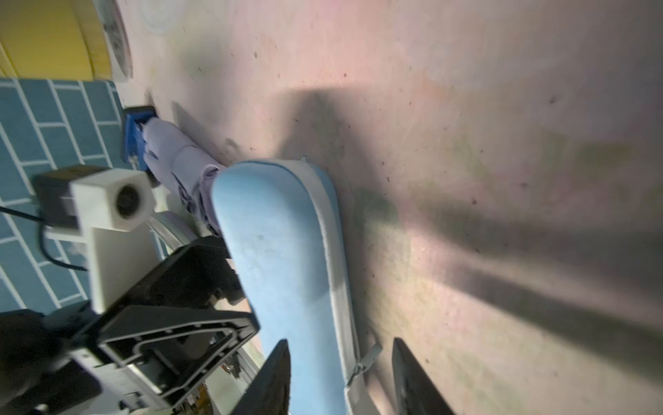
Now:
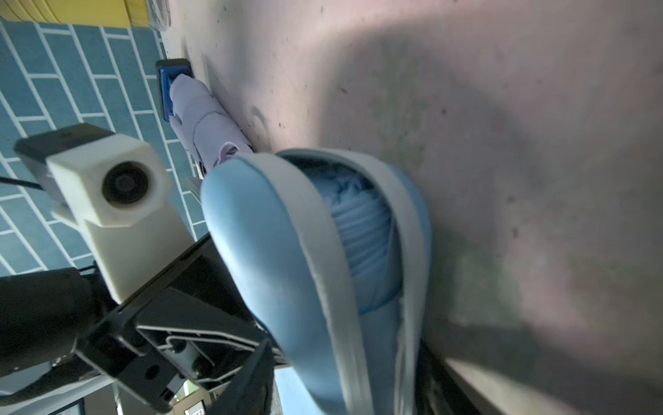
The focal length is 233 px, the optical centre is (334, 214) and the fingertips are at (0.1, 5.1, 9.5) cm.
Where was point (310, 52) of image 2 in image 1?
[272, 99]
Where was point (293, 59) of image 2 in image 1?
[260, 104]
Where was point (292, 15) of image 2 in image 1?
[258, 78]
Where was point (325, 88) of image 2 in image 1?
[284, 120]
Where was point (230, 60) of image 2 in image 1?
[203, 105]
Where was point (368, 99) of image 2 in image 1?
[311, 123]
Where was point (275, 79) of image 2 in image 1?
[246, 117]
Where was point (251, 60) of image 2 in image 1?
[225, 105]
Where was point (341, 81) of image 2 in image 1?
[294, 115]
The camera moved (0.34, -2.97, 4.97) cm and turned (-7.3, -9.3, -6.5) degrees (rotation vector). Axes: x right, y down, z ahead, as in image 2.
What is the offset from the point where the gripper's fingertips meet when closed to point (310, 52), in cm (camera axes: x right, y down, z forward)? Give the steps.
Same point in image 1: (272, 99)
Lens distortion: small, but non-square pixels can throw off triangulation
Depth ≈ 9.8 cm
Right of the camera ≈ -1.0 cm
Down from the camera ≈ -6.3 cm
From the fingertips = (right, down, depth) - fingertips = (-1.0, -6.3, 9.8) - (0.1, 5.1, 9.5) = (-1.1, -11.4, 0.3) cm
Between the fingers? no
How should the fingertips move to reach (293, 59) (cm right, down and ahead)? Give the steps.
Same point in image 1: (260, 104)
Lens distortion: small
With the camera's turn undone = (260, 104) rotated by (7.3, 9.3, 6.5) degrees = (311, 64)
Disparity in x = 311 - 293 = 18 px
Pixels from centre = 311 - 334 = -23 px
Depth = (focal length * move right - pixels from centre * move ahead) / disparity = (233 * 0.34 - (-23) * 4.97) / 18 = (79.22 - (-114.31)) / 18 = 193.53 / 18 = 10.8 cm
Right of the camera ≈ -1.9 cm
Down from the camera ≈ -6.8 cm
From the fingertips = (right, down, depth) - fingertips = (-1.9, -6.8, 10.8) - (0.1, 5.1, 9.5) = (-2.0, -11.9, 1.3) cm
Between the fingers? no
